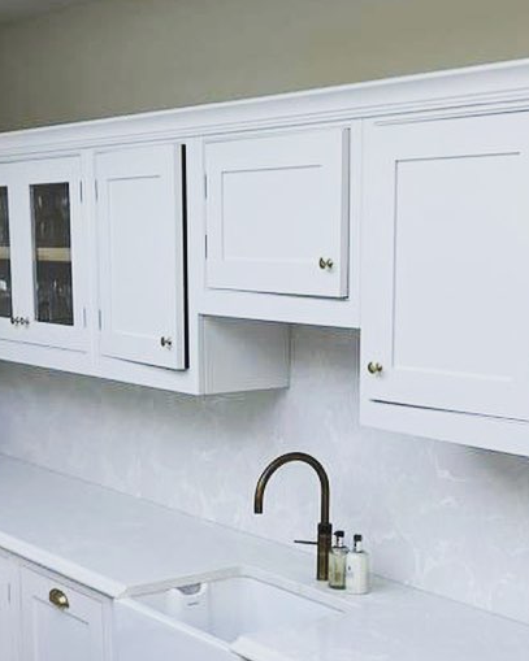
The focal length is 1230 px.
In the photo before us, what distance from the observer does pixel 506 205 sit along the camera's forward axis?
2.31m

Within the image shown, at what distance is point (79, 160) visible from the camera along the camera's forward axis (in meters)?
3.56

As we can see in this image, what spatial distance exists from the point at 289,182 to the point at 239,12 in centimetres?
93

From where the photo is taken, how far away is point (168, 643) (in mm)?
2841

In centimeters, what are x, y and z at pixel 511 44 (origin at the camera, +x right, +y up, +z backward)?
(54, 62, -276)

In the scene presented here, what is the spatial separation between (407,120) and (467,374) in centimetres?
53

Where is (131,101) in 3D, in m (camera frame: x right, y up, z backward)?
(-0.43, 0.73, -4.04)

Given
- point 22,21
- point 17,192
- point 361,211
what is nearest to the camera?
point 361,211

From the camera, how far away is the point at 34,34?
4.59 meters

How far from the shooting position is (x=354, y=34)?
3.18 metres

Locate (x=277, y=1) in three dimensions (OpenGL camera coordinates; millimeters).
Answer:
(35, 883, -3417)

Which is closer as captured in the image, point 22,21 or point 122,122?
point 122,122

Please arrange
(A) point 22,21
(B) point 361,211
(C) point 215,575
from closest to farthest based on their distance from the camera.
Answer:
(B) point 361,211 < (C) point 215,575 < (A) point 22,21

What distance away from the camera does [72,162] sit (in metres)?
3.60

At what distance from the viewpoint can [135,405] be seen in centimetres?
410

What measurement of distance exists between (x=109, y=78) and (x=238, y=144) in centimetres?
133

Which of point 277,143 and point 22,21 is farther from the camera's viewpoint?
point 22,21

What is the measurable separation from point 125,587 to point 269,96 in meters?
1.25

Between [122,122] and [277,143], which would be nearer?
[277,143]

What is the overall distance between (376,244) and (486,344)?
359 mm

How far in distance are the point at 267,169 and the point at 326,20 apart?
0.59 meters

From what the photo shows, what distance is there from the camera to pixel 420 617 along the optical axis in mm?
2781

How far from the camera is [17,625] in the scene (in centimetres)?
357
